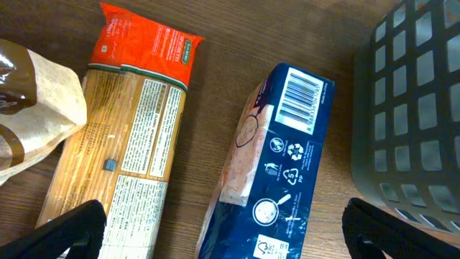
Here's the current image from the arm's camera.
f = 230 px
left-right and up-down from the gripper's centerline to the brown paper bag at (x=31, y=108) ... left: 0.15m, then up: 0.01m
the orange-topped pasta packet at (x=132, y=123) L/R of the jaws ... left
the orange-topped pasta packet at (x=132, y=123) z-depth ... 0.18m
